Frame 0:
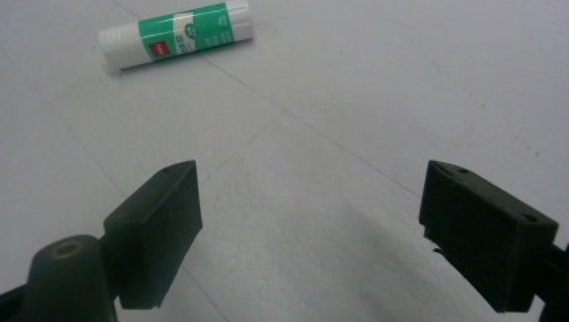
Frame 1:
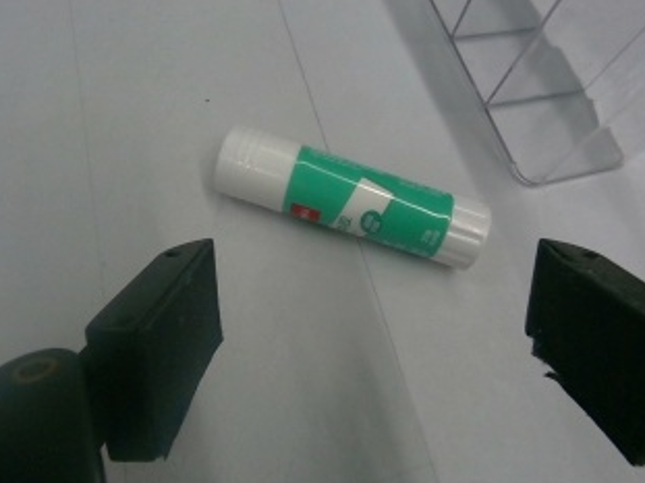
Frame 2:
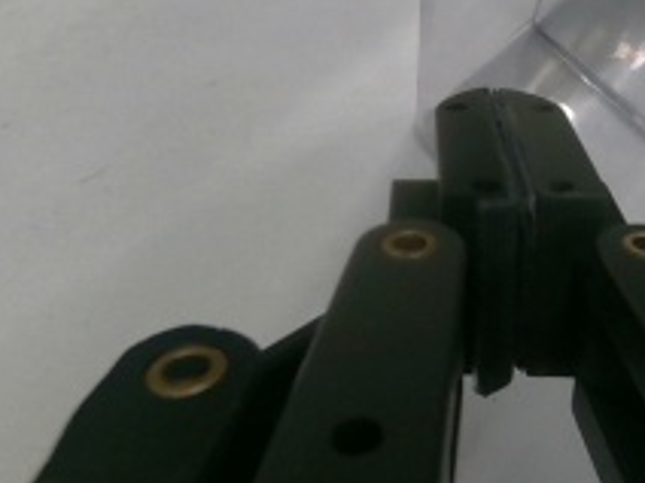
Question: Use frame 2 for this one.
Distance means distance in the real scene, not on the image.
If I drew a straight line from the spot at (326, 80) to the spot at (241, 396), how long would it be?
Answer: Roughly 10.4 centimeters.

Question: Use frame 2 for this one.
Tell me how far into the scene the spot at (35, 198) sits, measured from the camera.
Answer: Roughly 15.2 centimeters.

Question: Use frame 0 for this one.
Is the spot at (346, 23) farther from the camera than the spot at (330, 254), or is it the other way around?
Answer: The spot at (346, 23).

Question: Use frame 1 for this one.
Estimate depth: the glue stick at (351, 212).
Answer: Roughly 15.5 centimeters.

